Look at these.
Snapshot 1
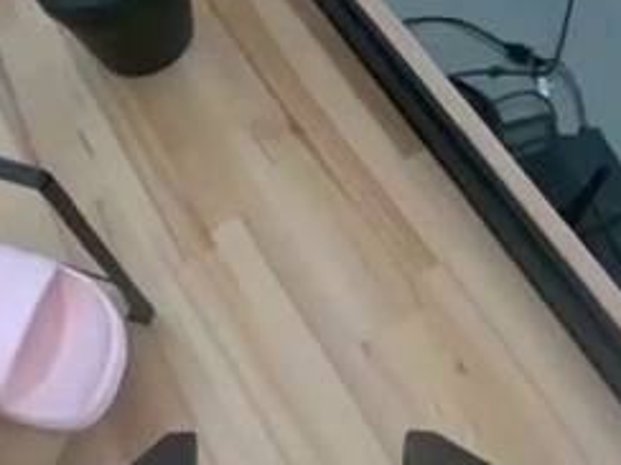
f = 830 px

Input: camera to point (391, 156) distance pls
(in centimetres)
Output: about 58.3 centimeters
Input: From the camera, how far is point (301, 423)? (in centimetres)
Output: about 50.4 centimeters
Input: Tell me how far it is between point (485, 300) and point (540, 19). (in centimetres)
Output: about 128.4 centimeters
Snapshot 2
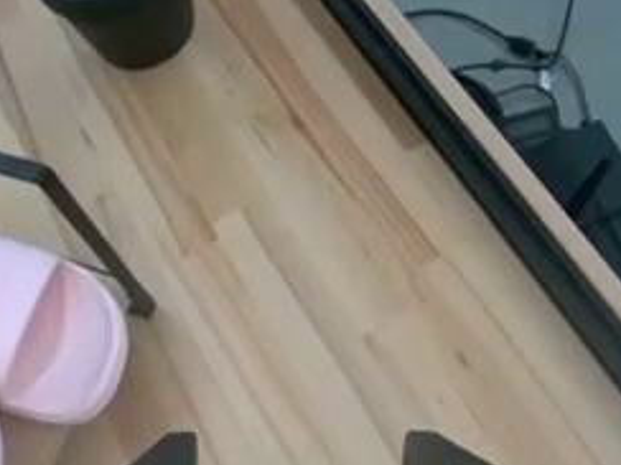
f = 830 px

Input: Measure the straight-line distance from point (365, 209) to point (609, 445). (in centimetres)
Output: about 21.1 centimeters
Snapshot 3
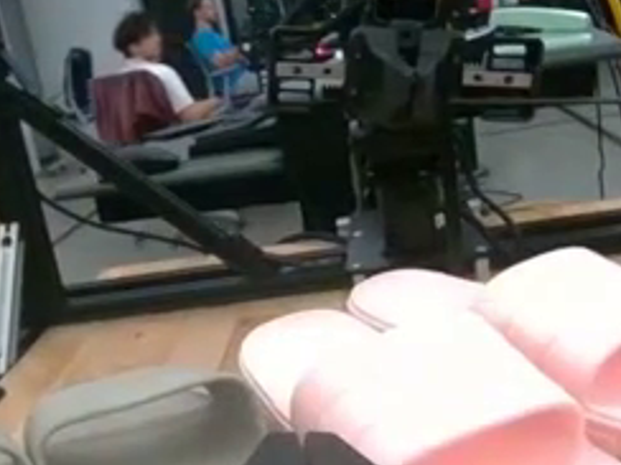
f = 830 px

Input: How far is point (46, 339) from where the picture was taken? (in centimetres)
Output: about 76.6 centimeters
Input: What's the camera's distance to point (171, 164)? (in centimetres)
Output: about 120.9 centimeters
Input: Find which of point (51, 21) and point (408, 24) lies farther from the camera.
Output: point (51, 21)
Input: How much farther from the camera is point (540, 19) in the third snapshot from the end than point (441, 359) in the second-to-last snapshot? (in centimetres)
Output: 117.3 centimeters
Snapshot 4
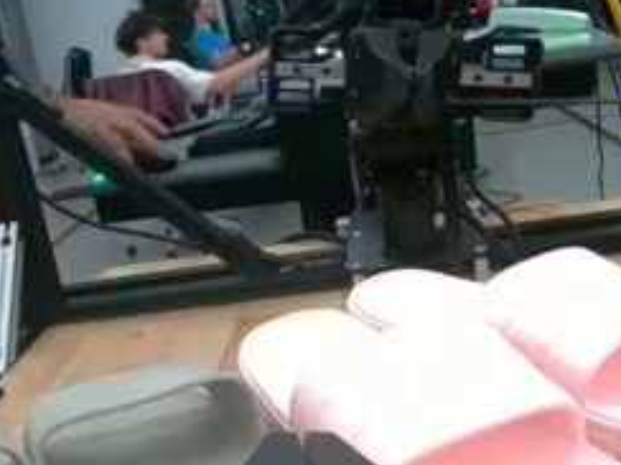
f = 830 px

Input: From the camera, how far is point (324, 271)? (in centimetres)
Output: about 76.9 centimeters
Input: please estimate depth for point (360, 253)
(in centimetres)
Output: about 76.9 centimeters
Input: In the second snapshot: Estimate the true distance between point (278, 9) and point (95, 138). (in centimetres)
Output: about 17.2 centimeters
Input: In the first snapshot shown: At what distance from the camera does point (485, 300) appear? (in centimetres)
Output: about 52.5 centimeters
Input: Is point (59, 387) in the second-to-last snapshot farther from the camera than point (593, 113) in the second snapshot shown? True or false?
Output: false
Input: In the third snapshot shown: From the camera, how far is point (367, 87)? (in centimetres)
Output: about 57.5 centimeters
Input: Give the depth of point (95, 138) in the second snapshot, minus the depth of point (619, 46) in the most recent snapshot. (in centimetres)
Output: -45.2 centimeters
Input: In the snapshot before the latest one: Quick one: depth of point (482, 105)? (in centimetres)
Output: about 59.4 centimeters
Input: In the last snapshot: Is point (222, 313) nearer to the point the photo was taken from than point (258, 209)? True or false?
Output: true
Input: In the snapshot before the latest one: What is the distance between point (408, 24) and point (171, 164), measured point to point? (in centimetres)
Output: about 67.4 centimeters
